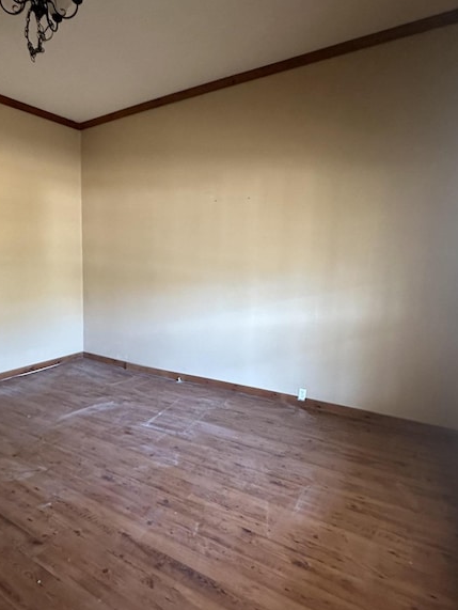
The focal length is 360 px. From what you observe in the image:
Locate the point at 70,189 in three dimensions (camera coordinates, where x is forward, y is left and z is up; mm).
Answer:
(4632, 2127, 1539)

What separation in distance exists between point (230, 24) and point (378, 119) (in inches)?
55.2

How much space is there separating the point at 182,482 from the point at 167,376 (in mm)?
2105

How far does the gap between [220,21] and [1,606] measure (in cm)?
373

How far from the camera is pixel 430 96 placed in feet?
9.75

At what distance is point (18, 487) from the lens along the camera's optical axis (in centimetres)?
209

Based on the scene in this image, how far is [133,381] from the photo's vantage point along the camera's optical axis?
413cm

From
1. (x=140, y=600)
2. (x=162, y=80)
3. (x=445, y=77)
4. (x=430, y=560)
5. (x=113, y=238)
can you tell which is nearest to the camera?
(x=140, y=600)

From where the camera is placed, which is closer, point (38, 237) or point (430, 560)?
point (430, 560)

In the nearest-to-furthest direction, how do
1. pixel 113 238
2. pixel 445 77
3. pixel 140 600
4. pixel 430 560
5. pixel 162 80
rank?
pixel 140 600 < pixel 430 560 < pixel 445 77 < pixel 162 80 < pixel 113 238

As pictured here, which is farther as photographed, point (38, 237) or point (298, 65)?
point (38, 237)

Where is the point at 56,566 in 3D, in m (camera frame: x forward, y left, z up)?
(1.57, 0.80, -1.20)

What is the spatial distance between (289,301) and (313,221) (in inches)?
30.5

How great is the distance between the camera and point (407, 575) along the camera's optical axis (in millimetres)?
1731

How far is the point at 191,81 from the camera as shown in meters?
3.70

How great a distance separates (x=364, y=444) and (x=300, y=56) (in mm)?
3327

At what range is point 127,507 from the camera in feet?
6.53

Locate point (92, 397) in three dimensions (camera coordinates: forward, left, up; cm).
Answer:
(357, 142, -96)

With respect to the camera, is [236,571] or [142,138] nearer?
[236,571]

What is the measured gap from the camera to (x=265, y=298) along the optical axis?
370 cm

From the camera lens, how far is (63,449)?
2553 mm

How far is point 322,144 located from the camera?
3.35 metres

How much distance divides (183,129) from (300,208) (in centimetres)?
165
